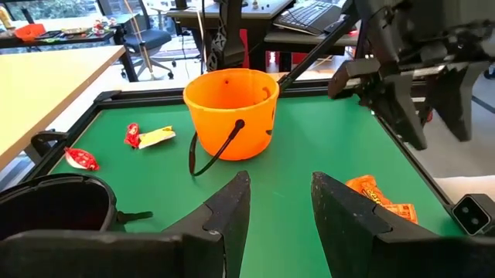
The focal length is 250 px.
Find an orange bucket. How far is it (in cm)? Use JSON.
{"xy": [230, 96], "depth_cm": 56.1}
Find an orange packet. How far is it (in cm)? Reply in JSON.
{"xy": [363, 184], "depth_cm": 41.0}
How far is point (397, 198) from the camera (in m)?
0.414
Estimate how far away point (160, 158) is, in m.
0.522
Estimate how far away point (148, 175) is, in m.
0.484
